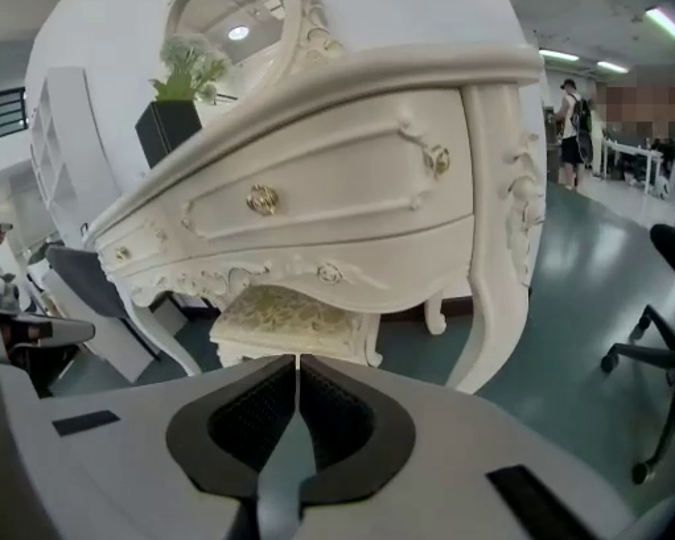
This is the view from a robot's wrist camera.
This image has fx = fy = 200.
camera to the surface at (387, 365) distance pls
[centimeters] Around 70 centimeters.
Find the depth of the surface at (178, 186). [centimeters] Around 20 centimeters.
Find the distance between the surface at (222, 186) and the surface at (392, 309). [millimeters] Around 241 millimeters.
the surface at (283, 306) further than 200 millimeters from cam Yes.
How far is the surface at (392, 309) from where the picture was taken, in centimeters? Around 23 centimeters.
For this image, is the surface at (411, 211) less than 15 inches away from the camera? Yes.
